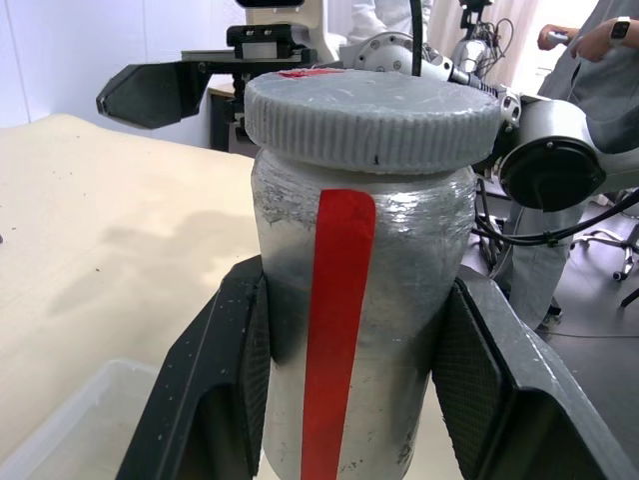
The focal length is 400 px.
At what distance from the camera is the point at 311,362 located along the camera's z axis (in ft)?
0.248

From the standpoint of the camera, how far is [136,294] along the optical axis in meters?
0.326

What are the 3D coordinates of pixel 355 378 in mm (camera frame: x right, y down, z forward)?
(7, 27, 76)

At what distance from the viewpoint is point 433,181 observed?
0.065 metres

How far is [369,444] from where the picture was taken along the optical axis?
0.280 feet

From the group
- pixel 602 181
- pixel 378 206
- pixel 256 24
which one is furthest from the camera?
pixel 602 181

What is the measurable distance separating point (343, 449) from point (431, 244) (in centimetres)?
5.0

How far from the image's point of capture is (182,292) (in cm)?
33.6

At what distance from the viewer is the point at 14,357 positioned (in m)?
0.254

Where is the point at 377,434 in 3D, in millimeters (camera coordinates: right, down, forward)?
(13, 42, 85)

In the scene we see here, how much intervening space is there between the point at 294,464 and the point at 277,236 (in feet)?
0.185

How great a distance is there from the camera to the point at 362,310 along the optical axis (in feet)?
0.226

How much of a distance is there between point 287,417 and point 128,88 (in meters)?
0.143

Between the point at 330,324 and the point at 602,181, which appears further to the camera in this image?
the point at 602,181

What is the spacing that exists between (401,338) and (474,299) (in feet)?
0.050

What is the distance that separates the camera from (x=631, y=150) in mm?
276

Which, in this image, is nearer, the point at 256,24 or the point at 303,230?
the point at 303,230

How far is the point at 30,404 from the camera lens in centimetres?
22.2

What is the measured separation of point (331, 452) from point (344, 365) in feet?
0.081

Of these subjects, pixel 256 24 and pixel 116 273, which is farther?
pixel 116 273

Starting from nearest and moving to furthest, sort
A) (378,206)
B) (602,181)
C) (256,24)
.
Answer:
(378,206) → (256,24) → (602,181)

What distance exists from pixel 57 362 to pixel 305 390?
9.74 inches

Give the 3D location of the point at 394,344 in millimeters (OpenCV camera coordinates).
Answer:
(14, 19, 74)
